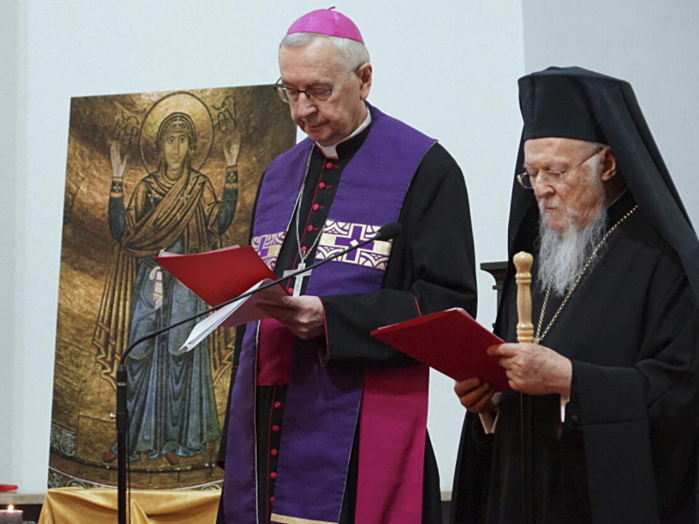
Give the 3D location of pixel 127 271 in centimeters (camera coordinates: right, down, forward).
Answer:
(-125, 5, 583)

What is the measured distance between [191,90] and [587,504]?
12.5ft

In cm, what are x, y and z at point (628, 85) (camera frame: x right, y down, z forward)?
(83, -52, 306)

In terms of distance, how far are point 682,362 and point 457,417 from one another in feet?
9.82

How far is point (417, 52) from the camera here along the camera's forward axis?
232 inches

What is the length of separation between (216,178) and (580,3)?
2233 mm

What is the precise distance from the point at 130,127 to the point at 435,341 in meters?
3.60

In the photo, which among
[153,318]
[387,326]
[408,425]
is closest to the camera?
[387,326]

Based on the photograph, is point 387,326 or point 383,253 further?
point 383,253

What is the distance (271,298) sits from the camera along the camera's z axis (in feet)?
9.88

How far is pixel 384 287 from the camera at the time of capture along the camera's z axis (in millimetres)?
3424

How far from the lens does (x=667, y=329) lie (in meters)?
2.79

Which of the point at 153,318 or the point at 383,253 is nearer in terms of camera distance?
the point at 383,253

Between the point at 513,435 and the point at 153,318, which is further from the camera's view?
the point at 153,318

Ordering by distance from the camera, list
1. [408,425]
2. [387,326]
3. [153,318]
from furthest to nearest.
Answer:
[153,318] → [408,425] → [387,326]

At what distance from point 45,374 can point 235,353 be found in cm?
256

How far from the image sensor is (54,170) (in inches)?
234

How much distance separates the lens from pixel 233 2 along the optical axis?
601 centimetres

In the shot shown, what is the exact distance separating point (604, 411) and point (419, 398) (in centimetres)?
76

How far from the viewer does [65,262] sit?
5.85 metres

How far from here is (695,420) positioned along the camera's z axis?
9.09 ft

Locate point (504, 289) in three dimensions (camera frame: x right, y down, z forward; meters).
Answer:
(0.50, 0.09, 3.34)

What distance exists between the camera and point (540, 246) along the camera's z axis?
3285 mm
